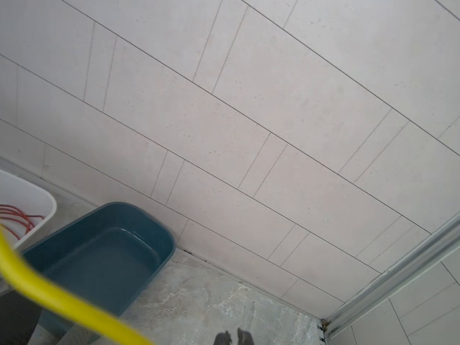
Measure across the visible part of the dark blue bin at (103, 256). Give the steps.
True size ~ 16.9 cm
Edge pixels: (70, 223), (144, 287)
Apparent size = sqrt((144 - 70)**2 + (287 - 223)**2) = 98 px
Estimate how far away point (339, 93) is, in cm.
40.5
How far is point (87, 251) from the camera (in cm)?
46.7
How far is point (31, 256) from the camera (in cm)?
36.3
